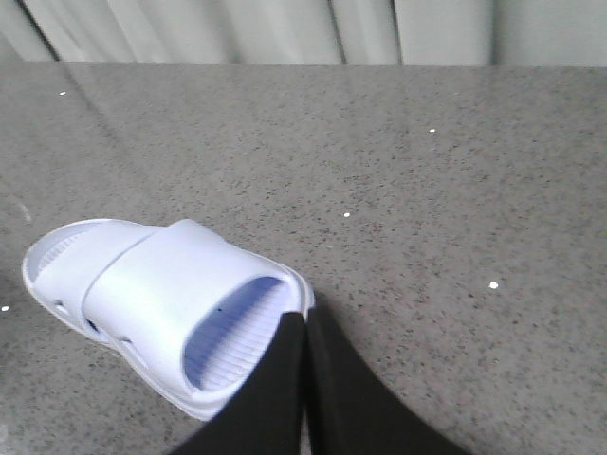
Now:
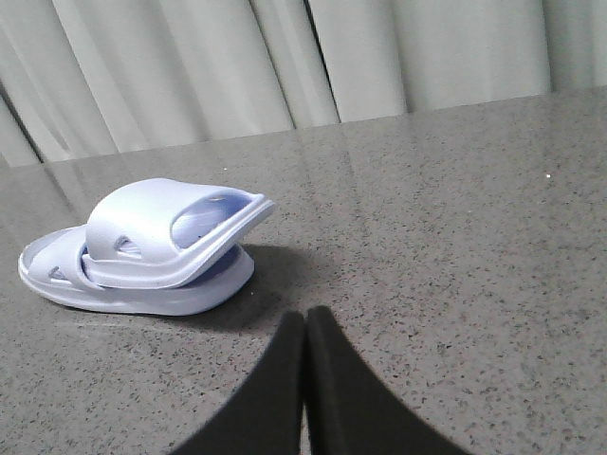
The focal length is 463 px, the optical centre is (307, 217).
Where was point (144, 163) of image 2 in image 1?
[165, 89]
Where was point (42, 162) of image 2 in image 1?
[57, 59]
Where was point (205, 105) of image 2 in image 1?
[235, 20]
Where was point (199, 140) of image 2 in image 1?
[228, 61]
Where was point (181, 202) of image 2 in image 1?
[196, 304]
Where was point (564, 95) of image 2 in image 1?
out of view
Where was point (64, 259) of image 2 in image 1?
[68, 295]
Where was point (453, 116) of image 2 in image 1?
[554, 89]
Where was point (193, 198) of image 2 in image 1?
[212, 298]
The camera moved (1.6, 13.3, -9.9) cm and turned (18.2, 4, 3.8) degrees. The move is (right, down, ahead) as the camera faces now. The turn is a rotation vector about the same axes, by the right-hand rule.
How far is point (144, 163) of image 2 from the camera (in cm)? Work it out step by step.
Match in image 1: (165, 89)
Lens distortion: small
Corrected for the turn = (165, 89) rotated by (-18.2, -4, -3.8) degrees = (131, 249)
Shift in y = 249 - 163 = 86 px
Pixels from centre = 249 - 217 = 32 px
Depth = (focal length · move down - pixels from centre · move ahead) / shift = (463 · 13.3 - 32 · (-9.9)) / 86 = (6157.9 - (-316.8)) / 86 = 6474.7 / 86 = 75.3 cm
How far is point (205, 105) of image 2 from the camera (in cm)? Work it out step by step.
Match in image 1: (235, 20)
Lens distortion: small
Corrected for the turn = (235, 20) rotated by (-18.2, -4, -3.8) degrees = (201, 182)
Shift in y = 182 - 105 = 77 px
Pixels from centre = 182 - 217 = -35 px
Depth = (focal length · move down - pixels from centre · move ahead) / shift = (463 · 13.3 - (-35) · (-9.9)) / 77 = (6157.9 - 346.5) / 77 = 5811.4 / 77 = 75.5 cm
